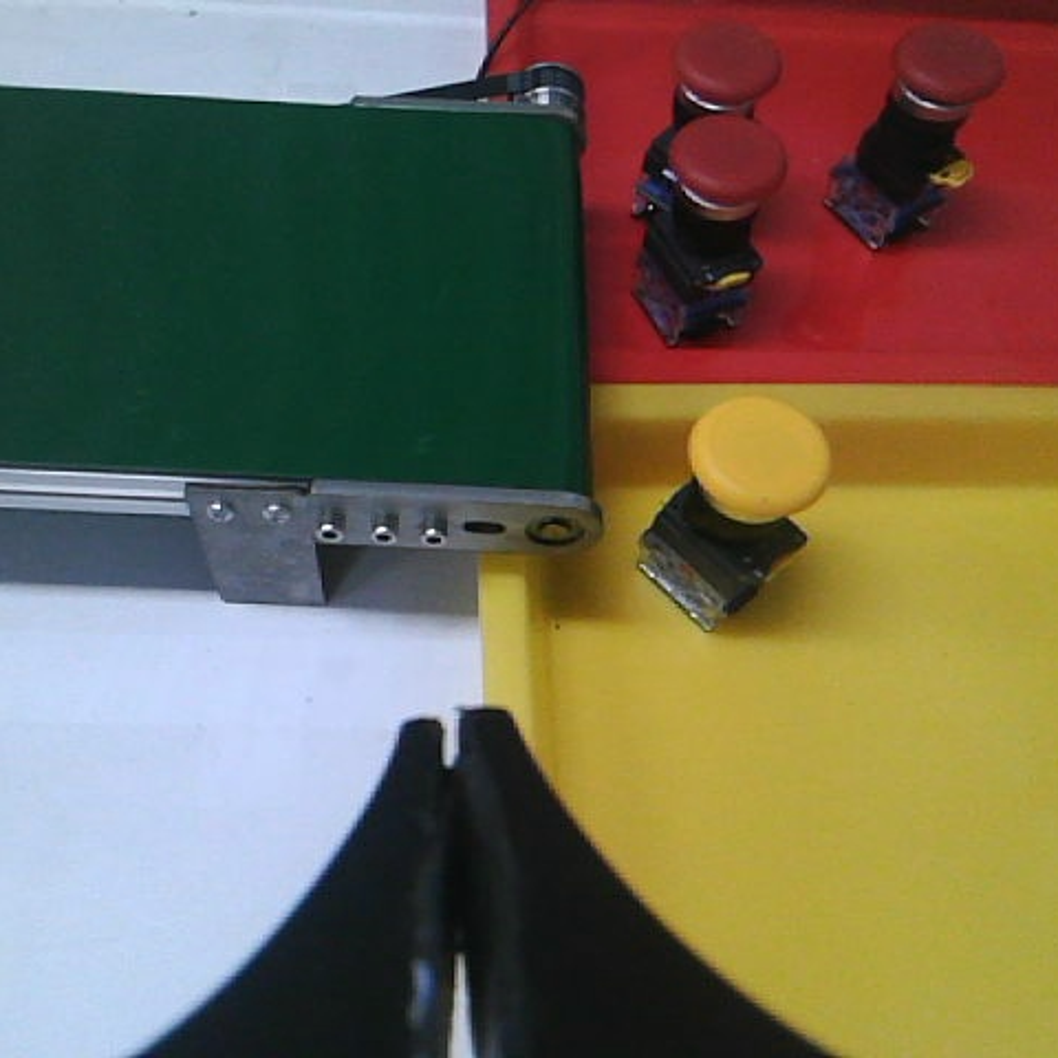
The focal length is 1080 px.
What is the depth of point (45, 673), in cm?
33.6
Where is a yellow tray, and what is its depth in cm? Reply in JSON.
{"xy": [878, 792], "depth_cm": 31.9}
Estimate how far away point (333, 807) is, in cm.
31.7
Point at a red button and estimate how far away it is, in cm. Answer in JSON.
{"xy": [946, 65], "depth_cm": 37.2}
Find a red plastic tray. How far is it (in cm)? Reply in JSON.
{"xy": [1030, 285], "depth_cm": 42.4}
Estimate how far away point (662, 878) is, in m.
0.306
